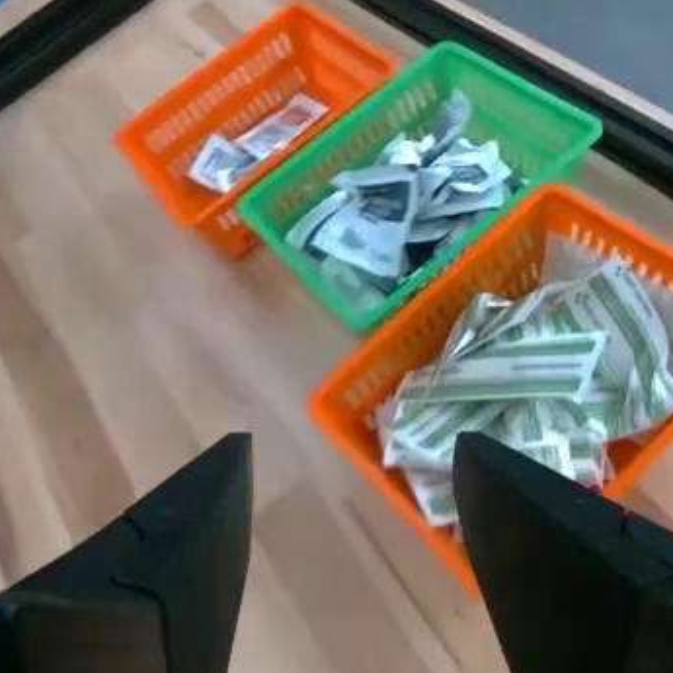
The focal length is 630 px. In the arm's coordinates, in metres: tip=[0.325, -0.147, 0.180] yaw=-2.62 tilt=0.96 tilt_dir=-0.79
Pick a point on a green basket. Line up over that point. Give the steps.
Green basket: pixel (418, 182)
Spot straight below the gripper: (487, 615)
Offset right in the image ≈ 0.002 m
Offset up in the image ≈ 0.180 m
Image right, in the arm's axes = (cos(yaw), sin(yaw)) = (cos(-2.62), sin(-2.62)) = (-0.867, -0.498)
Image up, in the arm's axes = (-sin(yaw), cos(yaw)) = (0.498, -0.867)
Move = offset right × image right + offset up × image up = 0.002 × (-0.867, -0.498) + 0.180 × (0.498, -0.867) = (0.088, -0.157) m
Target = tip + move = (0.325, -0.147) + (0.088, -0.157) = (0.413, -0.304) m
Length of the move = √(0.088² + (-0.157)²) = 0.180 m
Lined up before moving (within 0.02 m)? 0.180 ≥ 0.02, so no
